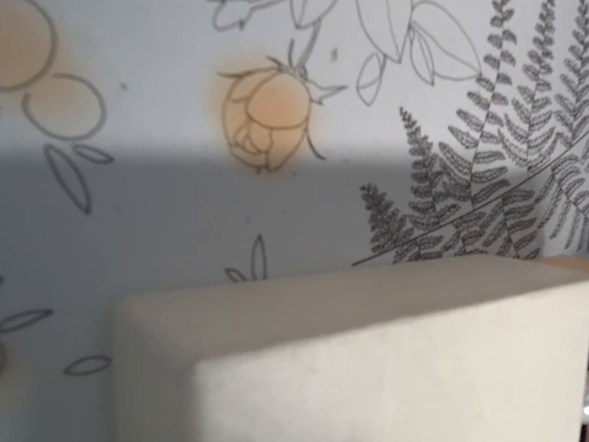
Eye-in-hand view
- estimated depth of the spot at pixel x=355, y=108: 4.5 inches
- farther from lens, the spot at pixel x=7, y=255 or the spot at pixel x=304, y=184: the spot at pixel x=304, y=184
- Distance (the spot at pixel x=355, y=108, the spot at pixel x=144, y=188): 1.8 inches
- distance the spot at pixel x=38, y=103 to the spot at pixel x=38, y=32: 0.4 inches
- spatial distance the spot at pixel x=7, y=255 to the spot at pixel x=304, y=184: 1.9 inches
